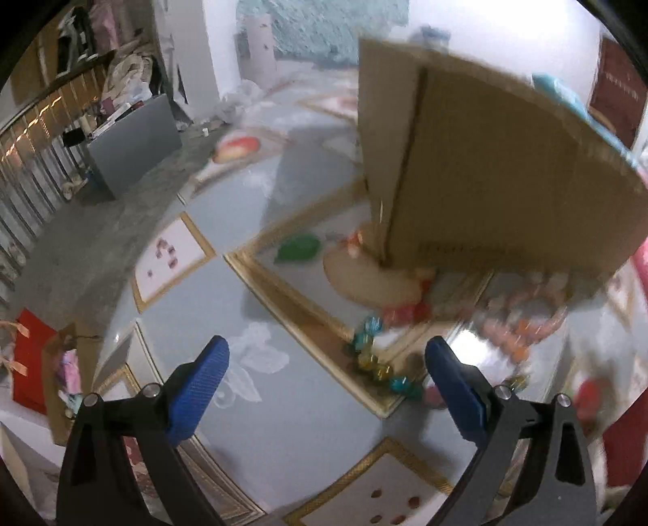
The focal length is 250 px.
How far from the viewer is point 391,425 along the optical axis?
3.80 inches

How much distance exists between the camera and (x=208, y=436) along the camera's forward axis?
0.302ft

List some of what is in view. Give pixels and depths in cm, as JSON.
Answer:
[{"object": "bed cover", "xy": [259, 332], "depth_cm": 12.4}]

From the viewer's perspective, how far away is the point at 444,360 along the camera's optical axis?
88mm

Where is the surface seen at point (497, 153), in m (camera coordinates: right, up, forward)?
(0.067, 0.046, 0.071)

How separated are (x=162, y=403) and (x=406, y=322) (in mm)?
117

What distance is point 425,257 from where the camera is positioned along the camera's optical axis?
0.436 feet

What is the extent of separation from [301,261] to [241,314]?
4.7 cm

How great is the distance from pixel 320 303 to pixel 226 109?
174.8cm

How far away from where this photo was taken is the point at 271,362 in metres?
0.12

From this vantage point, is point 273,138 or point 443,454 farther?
point 273,138

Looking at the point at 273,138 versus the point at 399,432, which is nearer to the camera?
the point at 399,432

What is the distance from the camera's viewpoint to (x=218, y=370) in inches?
3.70

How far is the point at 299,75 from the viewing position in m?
0.43

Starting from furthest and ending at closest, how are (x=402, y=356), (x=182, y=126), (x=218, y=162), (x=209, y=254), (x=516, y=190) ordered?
(x=182, y=126) > (x=218, y=162) > (x=209, y=254) > (x=402, y=356) > (x=516, y=190)

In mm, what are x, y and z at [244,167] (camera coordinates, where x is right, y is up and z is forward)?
(-74, 98, 208)

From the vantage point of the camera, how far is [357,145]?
0.23 metres

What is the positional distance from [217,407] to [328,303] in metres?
0.08
